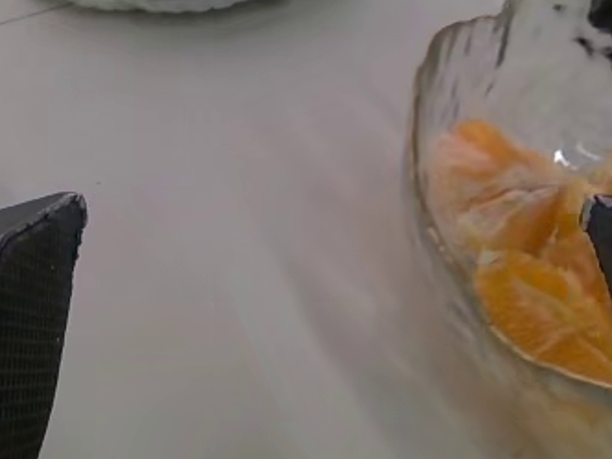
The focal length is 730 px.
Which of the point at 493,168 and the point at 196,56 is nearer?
the point at 493,168

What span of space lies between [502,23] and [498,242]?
0.07 m

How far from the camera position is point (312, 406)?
204 millimetres

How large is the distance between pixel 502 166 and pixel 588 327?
52 millimetres

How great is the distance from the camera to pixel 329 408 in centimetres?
20.5

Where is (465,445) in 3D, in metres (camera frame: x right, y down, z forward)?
(0.041, 0.056, 0.204)

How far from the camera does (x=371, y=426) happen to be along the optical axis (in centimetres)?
20.3

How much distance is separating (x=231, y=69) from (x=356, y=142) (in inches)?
2.47

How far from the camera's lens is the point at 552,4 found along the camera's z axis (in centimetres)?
23.3

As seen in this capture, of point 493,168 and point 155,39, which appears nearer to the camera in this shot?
point 493,168

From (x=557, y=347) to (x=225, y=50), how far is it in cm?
18.1

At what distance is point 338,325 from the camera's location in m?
0.22

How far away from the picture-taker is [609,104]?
10.04 inches

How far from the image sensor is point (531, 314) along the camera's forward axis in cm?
19.3

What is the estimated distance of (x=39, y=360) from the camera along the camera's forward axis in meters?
0.08

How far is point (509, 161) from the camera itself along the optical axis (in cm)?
22.0

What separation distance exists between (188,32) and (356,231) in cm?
12.6

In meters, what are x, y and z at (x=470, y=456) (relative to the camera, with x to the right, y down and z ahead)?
(0.042, 0.059, 0.203)

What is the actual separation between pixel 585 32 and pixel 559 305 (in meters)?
0.10

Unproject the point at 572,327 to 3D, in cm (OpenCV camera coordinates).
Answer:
(6.4, 2.3, 18.9)
